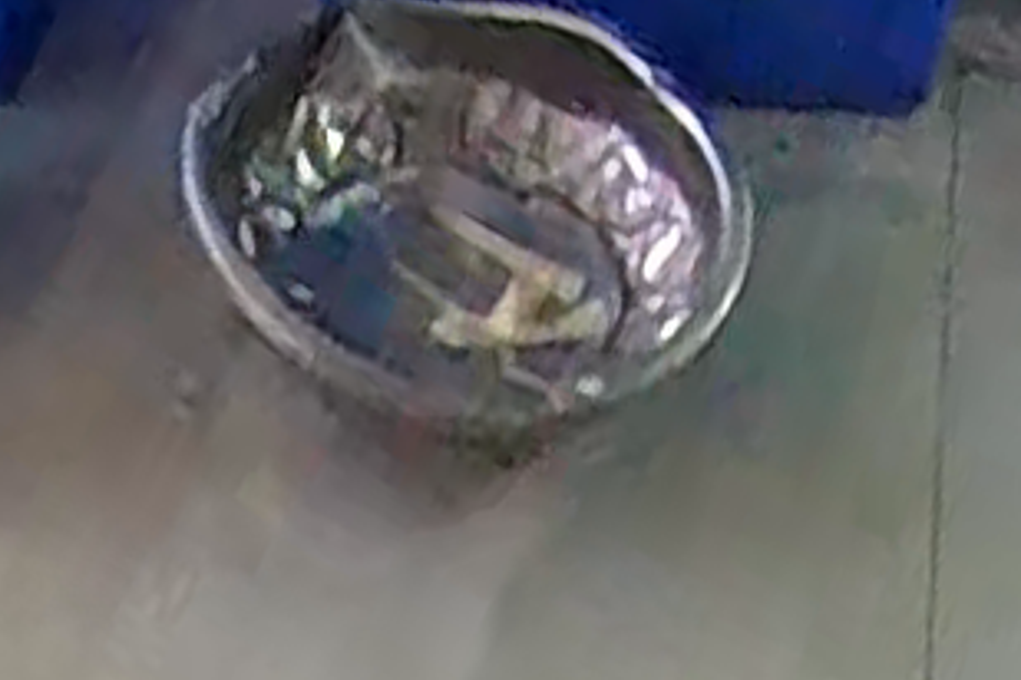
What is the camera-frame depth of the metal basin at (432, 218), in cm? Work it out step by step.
Edges: (183, 207), (754, 207)
Real span parallel to the image plane ≈ 41.8 cm
Span in the image = 754 - 183 = 571 px
Focal length ≈ 2040 px
Depth = focal length * real span / span in the image = 2040 * 41.8 / 571 = 149.3 cm
